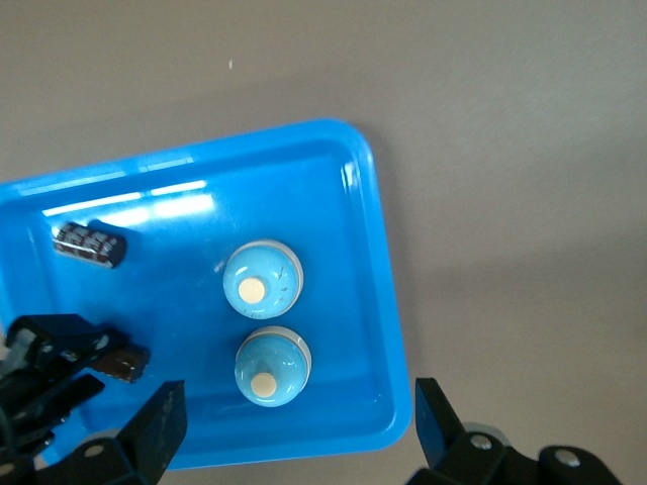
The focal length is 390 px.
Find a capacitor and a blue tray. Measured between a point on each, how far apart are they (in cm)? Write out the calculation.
Capacitor: at (84, 243), depth ≈ 31.6 cm
Blue tray: at (297, 184), depth ≈ 31.8 cm
Offset in the image plane ≈ 18.0 cm
Depth offset = 31.8 - 31.6 = 0.2 cm
Distance = √(offset in the image plane² + depth offset²) = √(18.0² + 0.2²) = 18.0 cm
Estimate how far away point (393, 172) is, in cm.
31.2
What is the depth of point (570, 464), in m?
0.09
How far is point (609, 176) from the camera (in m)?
0.30
